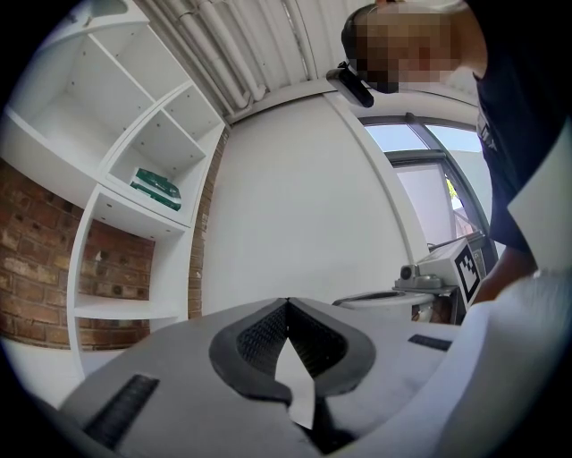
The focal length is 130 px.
Q: How big is the depth gap between the surface at <226, 124> and the surface at <373, 152>, in cm? Number only.
A: 57.0
Q: How big is the depth gap between the surface at <357, 203> and the surface at <333, 292>, in cm? Number only.
A: 10.3
Q: How big is the depth gap between the surface at <258, 159> and the surface at <195, 292>, in cm? Number only.
A: 28.6
Q: I want to know how far the surface at <223, 131> is from the camera. [cm] Number only.
A: 116.8
Q: Estimate the real-world distance between the surface at <373, 152> and the surface at <333, 292>. [cm] Number only.
A: 79.6
